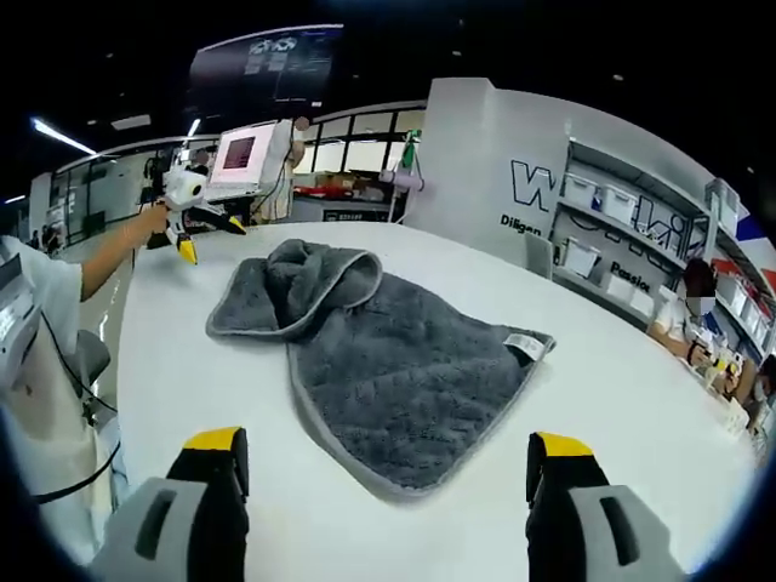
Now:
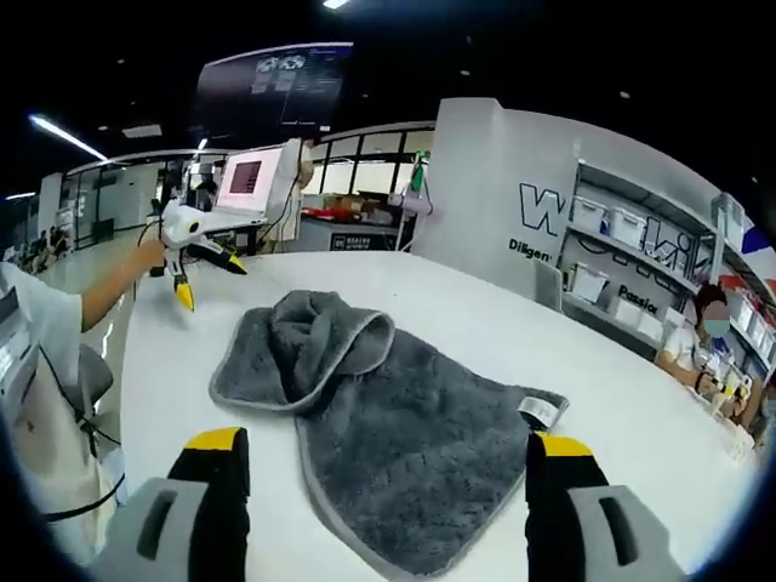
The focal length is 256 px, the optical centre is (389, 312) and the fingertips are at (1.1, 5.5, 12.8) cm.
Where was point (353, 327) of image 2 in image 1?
[343, 262]
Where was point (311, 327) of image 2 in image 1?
[303, 264]
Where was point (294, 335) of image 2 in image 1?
[287, 269]
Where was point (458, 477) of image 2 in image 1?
[446, 396]
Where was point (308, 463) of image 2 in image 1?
[297, 379]
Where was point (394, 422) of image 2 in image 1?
[382, 347]
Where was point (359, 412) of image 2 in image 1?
[348, 339]
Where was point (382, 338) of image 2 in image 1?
[371, 277]
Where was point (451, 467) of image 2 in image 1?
[438, 384]
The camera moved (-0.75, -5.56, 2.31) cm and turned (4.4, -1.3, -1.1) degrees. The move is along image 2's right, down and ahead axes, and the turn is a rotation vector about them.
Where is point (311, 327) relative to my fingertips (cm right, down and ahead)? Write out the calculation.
Match in image 1: (303, 264)
Lens distortion: too large to triangulate
Estimated depth ≈ 28.7 cm
Right of the camera ≈ -9.0 cm
Down from the camera ≈ 1.8 cm
Offset = (right, down, depth) - fingertips = (-9.0, 1.8, 28.7) - (1.1, 5.5, 12.8) = (-10.1, -3.7, 15.9) cm
Between the fingers? no
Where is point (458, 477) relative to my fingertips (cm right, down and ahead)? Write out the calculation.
Match in image 1: (446, 396)
Lens distortion: too large to triangulate
Estimated depth ≈ 19.1 cm
Right of the camera ≈ 6.3 cm
Down from the camera ≈ 15.0 cm
Offset = (right, down, depth) - fingertips = (6.3, 15.0, 19.1) - (1.1, 5.5, 12.8) = (5.2, 9.5, 6.3) cm
Between the fingers? no
